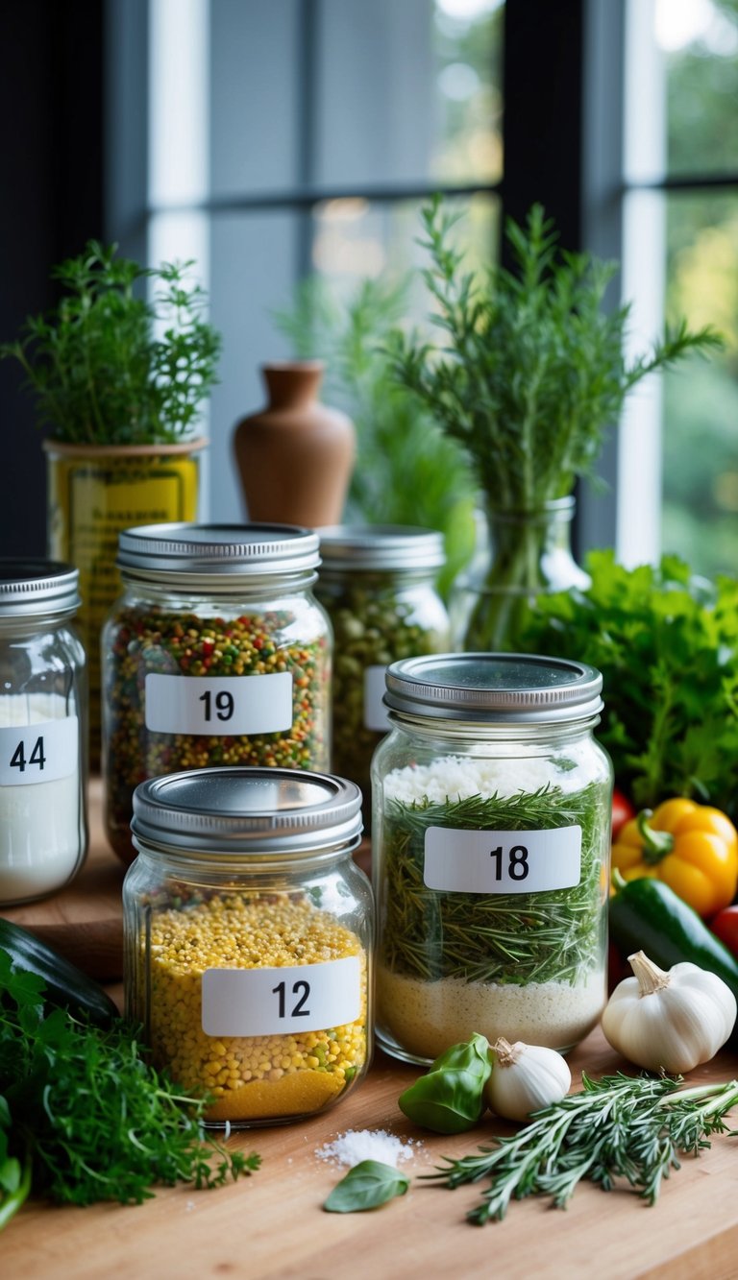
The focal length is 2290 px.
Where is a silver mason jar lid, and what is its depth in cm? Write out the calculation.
Pixel: (246, 811)
Opposite edges: (134, 811), (359, 811)
Size in pixels = 359 - 134 = 225 px
Physical size ≈ 8.7 cm
Distance from the camera = focal length × physical size / size in pixels = 2290 × 8.7 / 225 = 88.5 cm
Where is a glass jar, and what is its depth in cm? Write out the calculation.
Pixel: (491, 853)
Opposite edges: (487, 1037), (499, 657)
Size in pixels = √((499 - 487)² + (1037 - 657)²) = 380 px
Physical size ≈ 15.4 cm
Distance from the camera = focal length × physical size / size in pixels = 2290 × 15.4 / 380 = 92.8 cm
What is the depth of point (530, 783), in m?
0.92
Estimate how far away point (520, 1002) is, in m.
0.92
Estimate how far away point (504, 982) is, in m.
0.92
